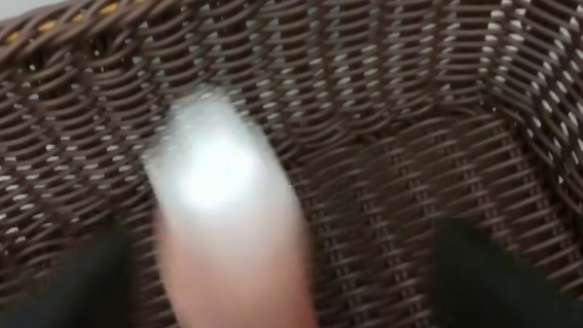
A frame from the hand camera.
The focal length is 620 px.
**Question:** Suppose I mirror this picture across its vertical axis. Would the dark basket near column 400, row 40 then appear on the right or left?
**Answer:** left

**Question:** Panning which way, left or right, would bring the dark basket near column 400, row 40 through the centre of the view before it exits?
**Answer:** right

